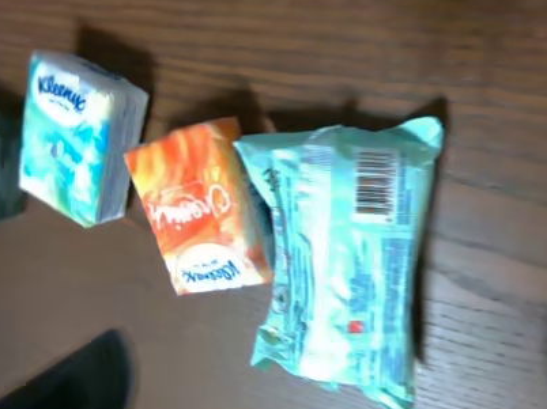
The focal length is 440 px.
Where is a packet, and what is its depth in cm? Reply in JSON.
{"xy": [184, 167], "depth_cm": 19.2}
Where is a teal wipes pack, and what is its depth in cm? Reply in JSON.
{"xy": [340, 177], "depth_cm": 16.6}
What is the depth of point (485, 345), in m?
0.192
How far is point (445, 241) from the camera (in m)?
0.186
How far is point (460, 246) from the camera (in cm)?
18.4
